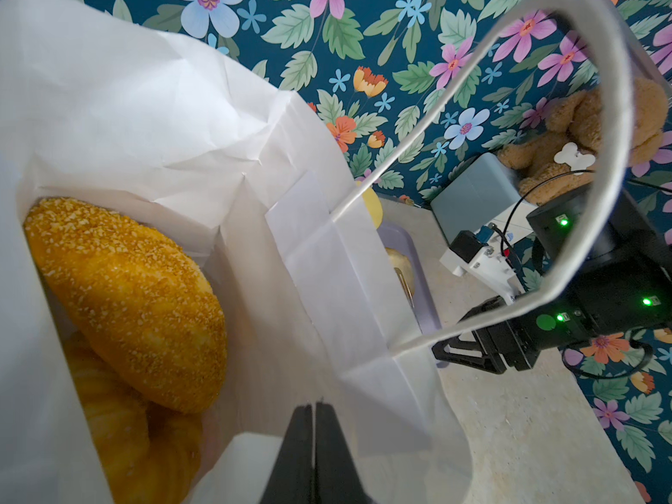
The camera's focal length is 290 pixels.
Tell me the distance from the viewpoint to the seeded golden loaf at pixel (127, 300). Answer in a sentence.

The seeded golden loaf at pixel (127, 300) sits about 16.2 cm away.

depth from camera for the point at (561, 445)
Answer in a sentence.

It's 53.3 cm away.

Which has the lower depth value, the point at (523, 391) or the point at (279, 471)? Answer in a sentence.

It's the point at (279, 471).

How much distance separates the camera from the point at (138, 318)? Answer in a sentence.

The depth is 16.5 cm.

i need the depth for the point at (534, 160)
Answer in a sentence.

It's roughly 60.9 cm from the lens.

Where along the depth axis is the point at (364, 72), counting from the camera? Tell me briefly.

45.0 cm.

